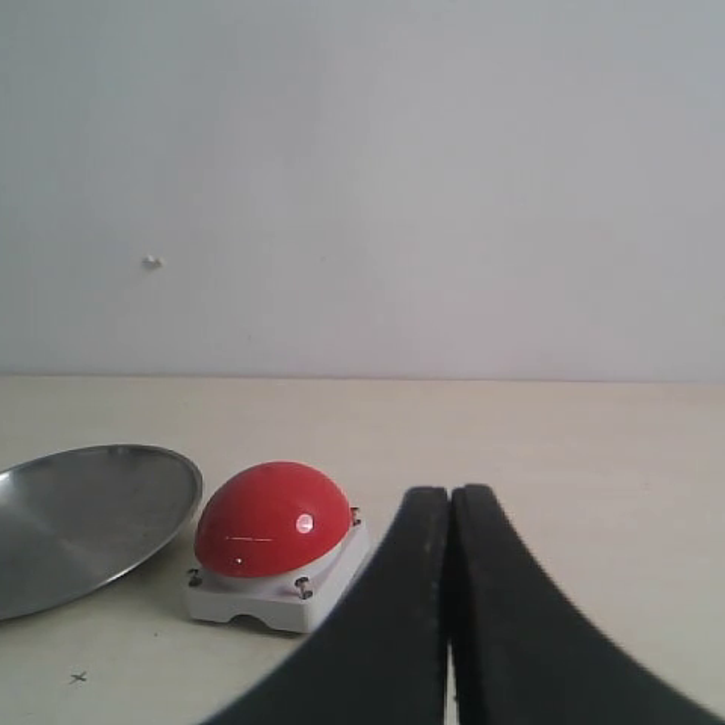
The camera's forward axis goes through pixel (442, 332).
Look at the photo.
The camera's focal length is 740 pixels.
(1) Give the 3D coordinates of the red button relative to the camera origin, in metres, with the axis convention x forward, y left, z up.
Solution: (0.424, 0.091, -0.103)
